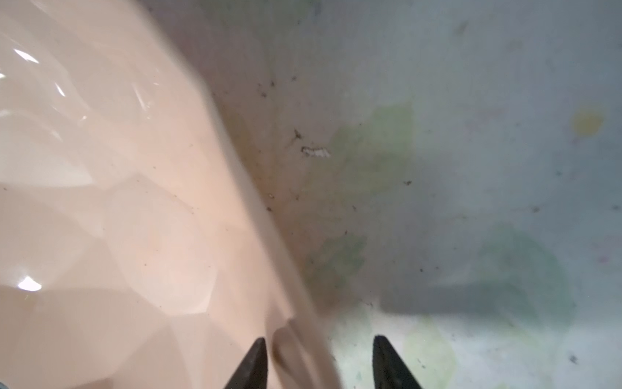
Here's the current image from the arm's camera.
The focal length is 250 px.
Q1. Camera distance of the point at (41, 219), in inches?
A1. 5.2

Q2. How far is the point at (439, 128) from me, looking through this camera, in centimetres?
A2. 8.2

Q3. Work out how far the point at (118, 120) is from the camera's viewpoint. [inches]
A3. 4.3

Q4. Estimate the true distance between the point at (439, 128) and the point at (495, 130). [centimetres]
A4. 1.6

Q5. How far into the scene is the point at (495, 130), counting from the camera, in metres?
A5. 0.077

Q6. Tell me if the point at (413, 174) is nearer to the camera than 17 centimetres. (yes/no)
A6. yes

